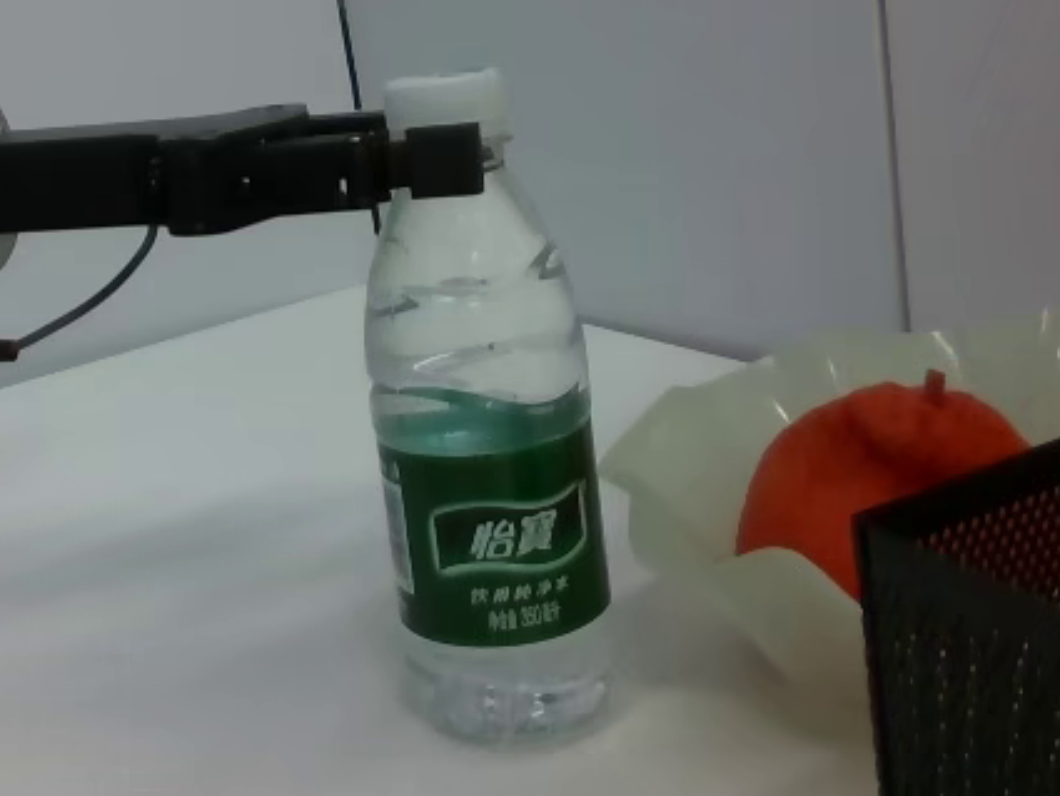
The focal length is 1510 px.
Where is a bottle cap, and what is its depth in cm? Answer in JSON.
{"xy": [460, 98], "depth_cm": 37.6}
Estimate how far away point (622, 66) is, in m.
0.715
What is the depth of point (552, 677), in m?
0.399
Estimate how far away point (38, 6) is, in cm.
84.3
